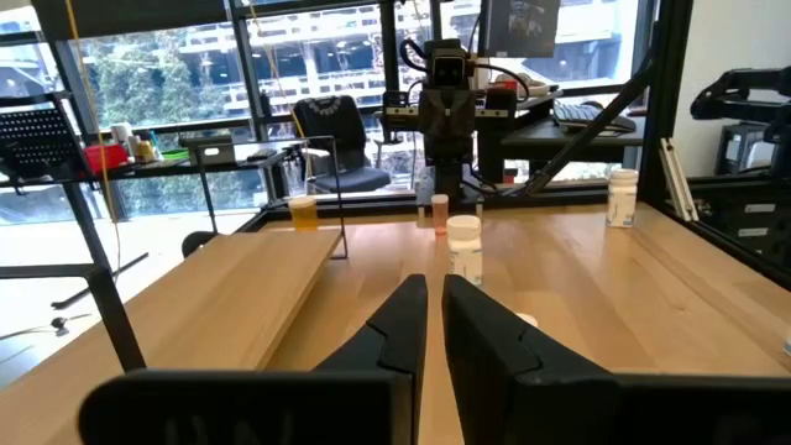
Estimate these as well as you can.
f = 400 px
Q1. if the hand moves 460 mm straight ahead, does it still fall short of the bottle at (467, 245)
A1. no

Q2. Which side would I find the bottle at (467, 245) on relative to my fingers, left or right?
A2. right

